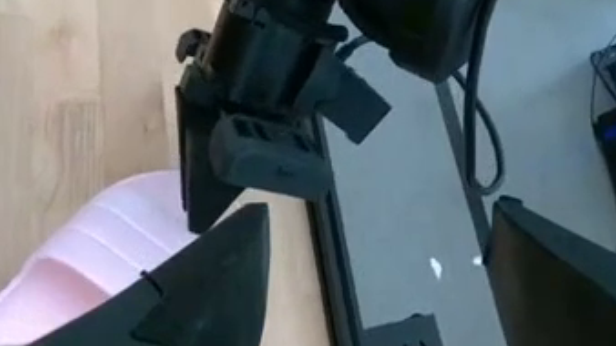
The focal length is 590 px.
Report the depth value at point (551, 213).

2.00 m

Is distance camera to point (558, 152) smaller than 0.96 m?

no

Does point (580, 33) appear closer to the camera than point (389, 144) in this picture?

no

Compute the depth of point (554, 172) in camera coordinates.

2.10 m

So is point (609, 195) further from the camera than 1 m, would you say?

yes

